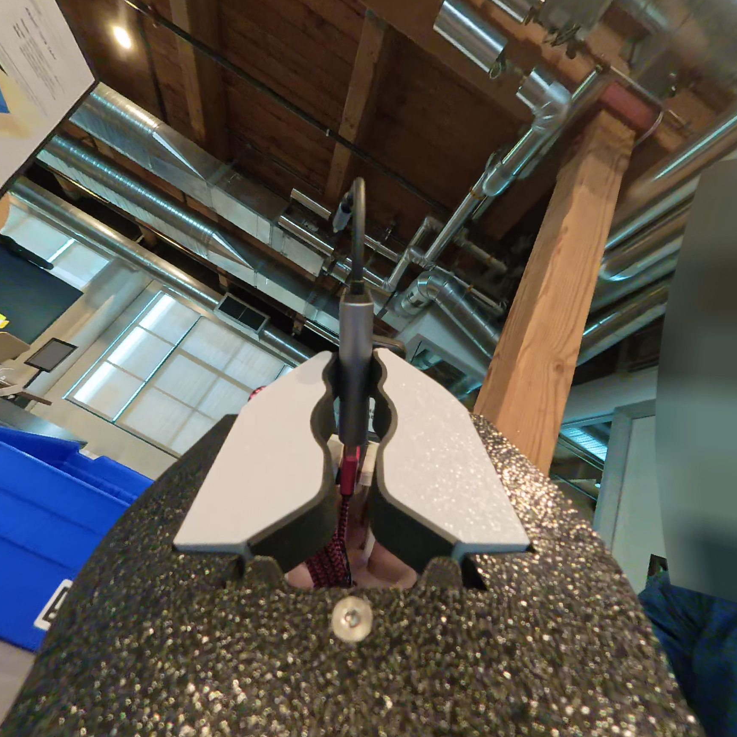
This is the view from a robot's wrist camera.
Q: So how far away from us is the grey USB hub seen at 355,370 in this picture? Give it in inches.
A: 5 inches.
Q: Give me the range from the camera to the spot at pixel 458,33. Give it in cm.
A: 130 centimeters.
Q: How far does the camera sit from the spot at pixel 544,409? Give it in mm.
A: 939 millimeters.
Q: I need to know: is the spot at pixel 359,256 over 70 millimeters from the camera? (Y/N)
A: Y.
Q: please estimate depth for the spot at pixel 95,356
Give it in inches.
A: 189 inches.
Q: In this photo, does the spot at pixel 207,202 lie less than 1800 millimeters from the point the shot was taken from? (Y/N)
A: N.
